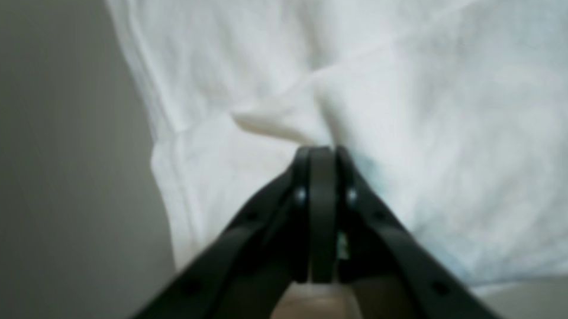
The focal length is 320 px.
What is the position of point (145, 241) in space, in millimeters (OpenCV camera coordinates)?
(-72, 44, 176)

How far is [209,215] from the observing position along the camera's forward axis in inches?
5.98

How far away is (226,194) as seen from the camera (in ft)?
0.492

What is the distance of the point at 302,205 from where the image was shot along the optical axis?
0.097m

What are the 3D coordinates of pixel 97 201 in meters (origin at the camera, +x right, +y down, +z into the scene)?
(-0.105, 0.024, 0.195)

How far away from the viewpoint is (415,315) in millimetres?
56

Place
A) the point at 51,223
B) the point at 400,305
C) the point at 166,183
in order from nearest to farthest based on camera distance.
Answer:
the point at 400,305
the point at 166,183
the point at 51,223

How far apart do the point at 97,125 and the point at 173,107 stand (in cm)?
5.5

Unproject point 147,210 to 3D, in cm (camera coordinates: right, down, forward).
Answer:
(-6.9, 2.7, 17.3)

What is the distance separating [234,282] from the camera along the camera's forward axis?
0.068m

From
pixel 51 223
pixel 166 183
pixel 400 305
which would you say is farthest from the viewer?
pixel 51 223

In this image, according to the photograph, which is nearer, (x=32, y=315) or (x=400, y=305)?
(x=400, y=305)

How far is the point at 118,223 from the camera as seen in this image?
0.615 feet

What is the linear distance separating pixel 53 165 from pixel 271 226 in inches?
7.48

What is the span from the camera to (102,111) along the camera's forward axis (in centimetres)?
18.4

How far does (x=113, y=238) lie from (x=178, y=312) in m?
0.155

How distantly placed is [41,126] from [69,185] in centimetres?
4.3

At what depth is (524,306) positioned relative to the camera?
0.303 ft

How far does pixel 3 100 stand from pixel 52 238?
0.099m

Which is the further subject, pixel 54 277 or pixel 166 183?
pixel 54 277

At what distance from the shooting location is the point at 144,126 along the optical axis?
168mm

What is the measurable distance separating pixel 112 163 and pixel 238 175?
0.080 metres
